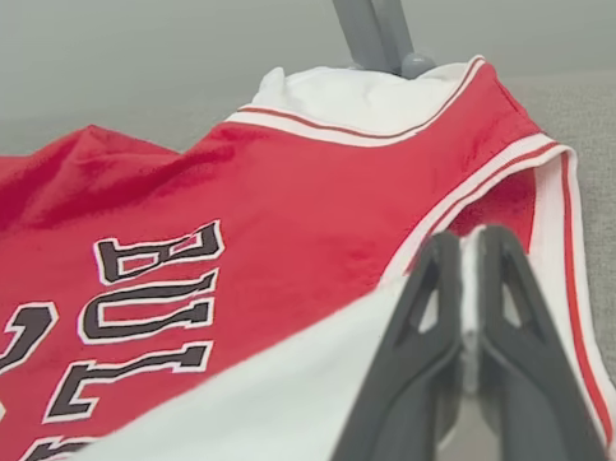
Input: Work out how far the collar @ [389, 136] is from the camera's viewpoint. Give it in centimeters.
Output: 31.4 cm.
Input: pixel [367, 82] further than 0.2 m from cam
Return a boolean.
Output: True
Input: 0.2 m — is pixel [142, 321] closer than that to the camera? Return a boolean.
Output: False
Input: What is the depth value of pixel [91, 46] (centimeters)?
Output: 83.6 cm.
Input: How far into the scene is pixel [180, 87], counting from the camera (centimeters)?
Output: 82.7 cm.
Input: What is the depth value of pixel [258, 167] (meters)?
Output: 0.316 m.
